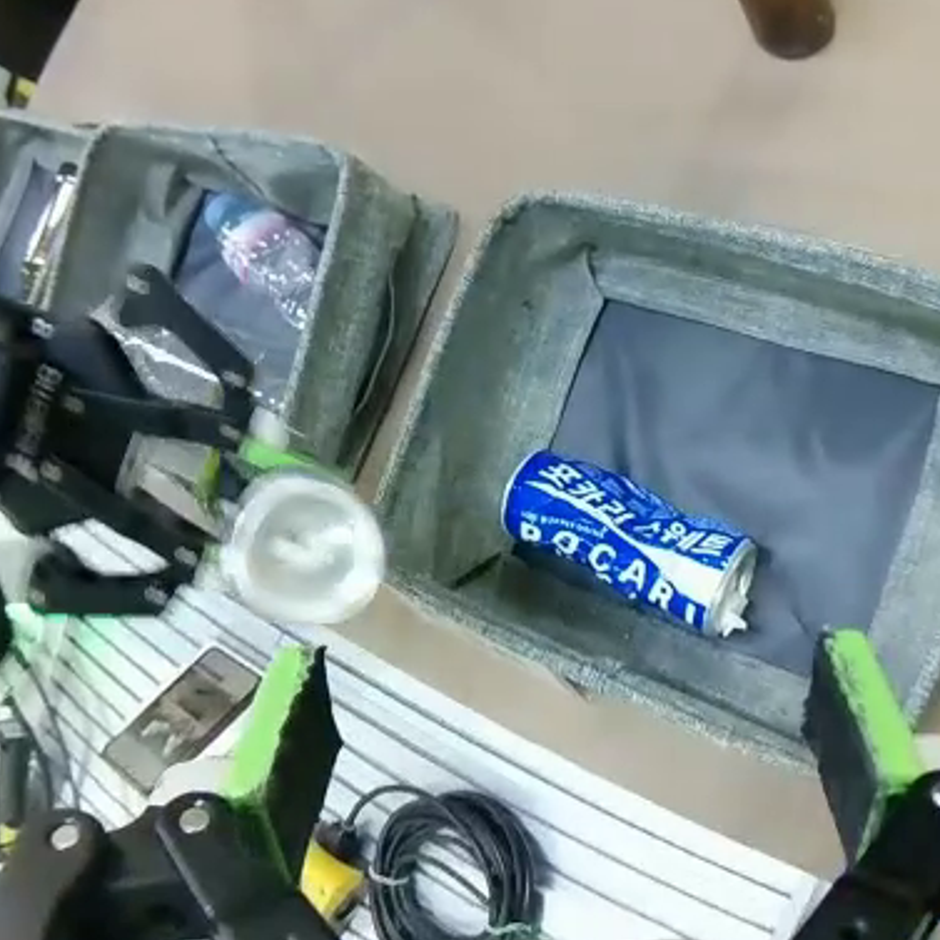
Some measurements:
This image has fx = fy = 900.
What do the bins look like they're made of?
They seem to be made of woven grey fabric.

Tell me how wide the POCARI can seen at x=629, y=537 is. Answer in centimetres. Digits only.
5

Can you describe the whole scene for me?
Several grey bins stand in a row on a tan surface, with a blue and white drink can in one and a clear plastic bottle in another. Black robotic grippers with green-edged fingertips reach in from the left and the bottom, and one of them is by a clear, round-ended object. Below the bins are a white slatted surface and a coil of black cable.

In the real world, how long is the POCARI can seen at x=629, y=537? Answer in centimetres. Digits only.
14

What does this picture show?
It shows robotic grippers working around open bins that hold drink containers.

